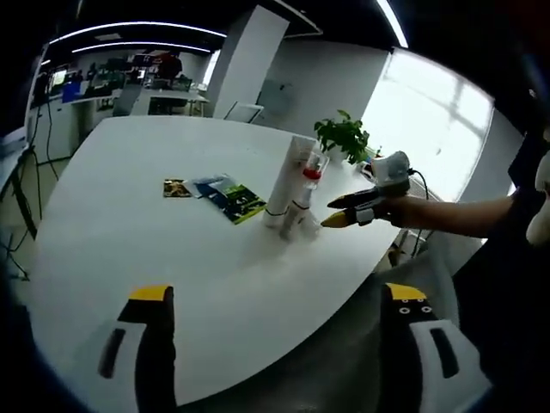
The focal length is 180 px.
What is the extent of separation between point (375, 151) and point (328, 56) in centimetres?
191.0

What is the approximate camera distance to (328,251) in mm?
370

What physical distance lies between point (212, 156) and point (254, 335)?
20.81 inches

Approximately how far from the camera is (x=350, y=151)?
1015mm

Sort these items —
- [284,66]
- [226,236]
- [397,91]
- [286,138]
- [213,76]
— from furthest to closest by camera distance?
[284,66]
[213,76]
[397,91]
[286,138]
[226,236]

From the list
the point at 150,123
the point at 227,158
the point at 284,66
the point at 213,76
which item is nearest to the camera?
the point at 227,158

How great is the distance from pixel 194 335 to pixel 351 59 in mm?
3425

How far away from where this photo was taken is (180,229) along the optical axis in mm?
278

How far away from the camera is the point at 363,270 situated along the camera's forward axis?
35.5 centimetres

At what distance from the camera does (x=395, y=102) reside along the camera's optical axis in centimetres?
185.4

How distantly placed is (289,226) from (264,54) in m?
3.191

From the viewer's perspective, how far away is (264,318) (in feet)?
0.685

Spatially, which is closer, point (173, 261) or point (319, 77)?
point (173, 261)

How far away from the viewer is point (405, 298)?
77mm

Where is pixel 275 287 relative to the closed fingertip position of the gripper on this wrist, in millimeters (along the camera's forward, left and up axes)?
(133, 2, -74)

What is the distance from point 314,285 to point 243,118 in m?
1.429

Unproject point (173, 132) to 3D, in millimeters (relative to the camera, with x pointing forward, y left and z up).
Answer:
(628, 446, 312)

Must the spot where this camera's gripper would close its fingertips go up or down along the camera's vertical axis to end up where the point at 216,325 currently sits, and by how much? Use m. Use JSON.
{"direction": "down", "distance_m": 0.096}

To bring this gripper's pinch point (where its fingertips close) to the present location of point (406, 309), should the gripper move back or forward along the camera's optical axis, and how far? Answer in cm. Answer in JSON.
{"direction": "back", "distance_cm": 5.8}

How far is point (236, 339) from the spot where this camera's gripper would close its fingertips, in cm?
13.0

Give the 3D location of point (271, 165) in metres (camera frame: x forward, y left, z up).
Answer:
(0.655, 0.025, 0.148)

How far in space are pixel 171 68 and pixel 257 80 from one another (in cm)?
224.6

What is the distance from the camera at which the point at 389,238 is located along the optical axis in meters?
0.530

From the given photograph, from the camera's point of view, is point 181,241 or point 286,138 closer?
point 181,241

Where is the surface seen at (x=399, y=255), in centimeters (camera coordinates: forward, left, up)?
(119.7, -97.8, -40.6)

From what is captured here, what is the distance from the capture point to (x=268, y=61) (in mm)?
2379

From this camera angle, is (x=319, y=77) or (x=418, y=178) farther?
(x=319, y=77)
